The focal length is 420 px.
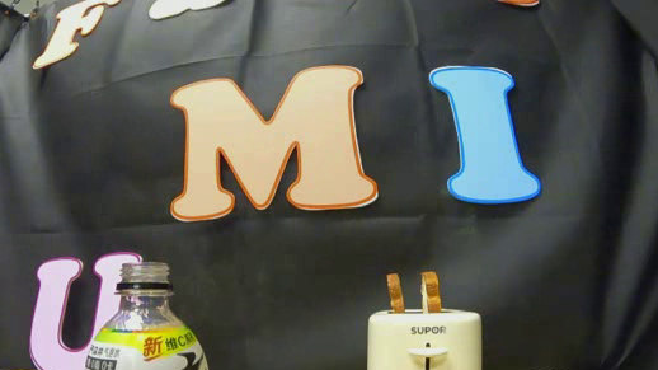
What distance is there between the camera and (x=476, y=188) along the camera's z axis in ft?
2.279

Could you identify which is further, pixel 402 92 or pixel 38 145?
pixel 38 145

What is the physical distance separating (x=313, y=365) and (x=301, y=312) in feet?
0.360

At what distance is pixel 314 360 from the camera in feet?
2.108

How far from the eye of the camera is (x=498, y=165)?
701 millimetres

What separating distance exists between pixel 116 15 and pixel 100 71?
30.8 cm

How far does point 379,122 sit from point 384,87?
0.096 metres

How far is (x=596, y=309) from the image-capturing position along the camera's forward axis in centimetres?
58.0

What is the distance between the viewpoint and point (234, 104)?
2.755ft

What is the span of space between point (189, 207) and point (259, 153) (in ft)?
0.597

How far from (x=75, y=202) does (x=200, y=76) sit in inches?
17.23

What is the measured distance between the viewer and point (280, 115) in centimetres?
81.5

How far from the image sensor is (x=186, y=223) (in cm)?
76.2

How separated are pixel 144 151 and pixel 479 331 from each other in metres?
0.768

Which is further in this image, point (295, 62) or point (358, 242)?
point (295, 62)

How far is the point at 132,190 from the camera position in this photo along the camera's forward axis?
0.810 metres

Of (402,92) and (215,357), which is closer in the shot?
(215,357)

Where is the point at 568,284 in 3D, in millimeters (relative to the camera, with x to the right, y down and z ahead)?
(419, 162, 605)

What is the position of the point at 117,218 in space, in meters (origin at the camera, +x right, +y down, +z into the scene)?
(-0.449, 0.058, 0.793)

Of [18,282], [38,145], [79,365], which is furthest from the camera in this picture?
[38,145]

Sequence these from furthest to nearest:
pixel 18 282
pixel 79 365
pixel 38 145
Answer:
pixel 38 145 > pixel 18 282 > pixel 79 365

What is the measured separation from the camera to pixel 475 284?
639 millimetres

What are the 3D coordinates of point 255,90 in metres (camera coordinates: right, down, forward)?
(-0.149, -0.236, 0.858)
